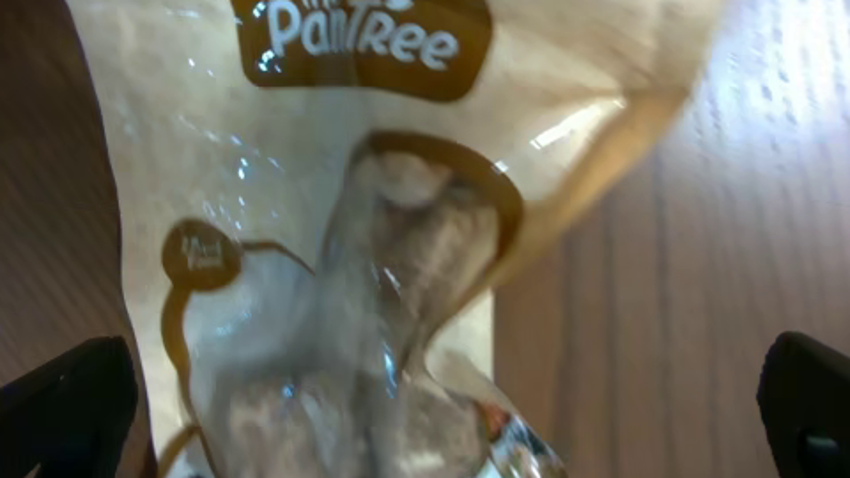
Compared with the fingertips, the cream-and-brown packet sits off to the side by 12 mm to the left.
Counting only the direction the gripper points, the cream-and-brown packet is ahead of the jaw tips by 53 mm.
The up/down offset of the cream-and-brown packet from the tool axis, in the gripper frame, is 47 mm up.
